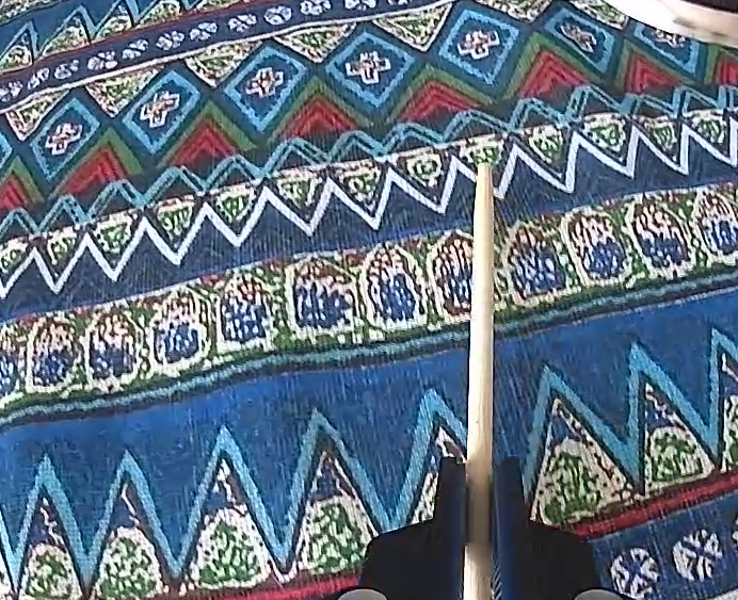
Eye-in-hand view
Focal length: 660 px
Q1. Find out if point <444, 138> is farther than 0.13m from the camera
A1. Yes.

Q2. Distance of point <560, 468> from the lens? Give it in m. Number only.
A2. 0.134

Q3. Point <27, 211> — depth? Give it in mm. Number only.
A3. 190

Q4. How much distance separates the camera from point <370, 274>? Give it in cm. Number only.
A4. 16.5

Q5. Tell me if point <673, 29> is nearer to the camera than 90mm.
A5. No.

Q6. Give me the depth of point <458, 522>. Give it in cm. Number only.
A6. 9.6

